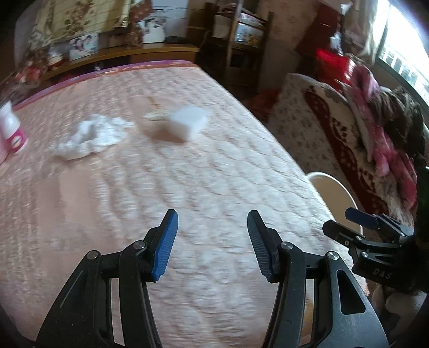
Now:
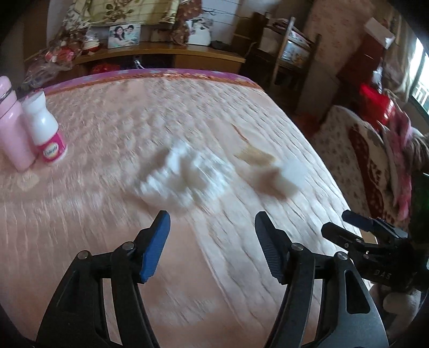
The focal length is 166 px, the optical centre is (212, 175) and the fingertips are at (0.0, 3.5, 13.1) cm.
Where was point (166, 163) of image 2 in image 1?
[79, 129]
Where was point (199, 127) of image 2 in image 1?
[120, 103]
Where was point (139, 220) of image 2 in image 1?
[59, 172]
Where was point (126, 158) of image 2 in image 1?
[61, 135]
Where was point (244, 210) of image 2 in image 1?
[135, 154]
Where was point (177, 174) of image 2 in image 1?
[86, 135]
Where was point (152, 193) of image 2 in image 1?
[65, 149]
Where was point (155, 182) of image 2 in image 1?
[71, 143]
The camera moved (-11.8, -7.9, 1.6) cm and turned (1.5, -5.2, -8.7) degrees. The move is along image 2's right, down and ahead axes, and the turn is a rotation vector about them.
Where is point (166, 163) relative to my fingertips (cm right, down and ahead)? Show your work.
Match in image 1: (79, 129)
Lens distortion: too large to triangulate
Depth by eye ≈ 18.8 cm
Right of the camera = (x - centre x) · depth / focal length = (166 - 212) · 18.8 / 166 = -5.2 cm
Down from the camera = (y - centre y) · depth / focal length = (163 - 175) · 18.8 / 166 = -1.4 cm
Offset = (right, down, depth) - fingertips = (-5.2, -1.4, 18.8) - (0.0, 3.5, 13.1) = (-5.2, -4.9, 5.7) cm
Is that point where the fingertips would close? no
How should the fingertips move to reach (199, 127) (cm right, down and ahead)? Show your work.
Match in image 1: (120, 103)
Lens distortion: too large to triangulate
Depth by eye ≈ 27.9 cm
Right of the camera ≈ -2.1 cm
Down from the camera ≈ -8.4 cm
Offset = (right, down, depth) - fingertips = (-2.1, -8.4, 27.9) - (0.0, 3.5, 13.1) = (-2.1, -11.9, 14.8) cm
Is that point where the fingertips would close? no
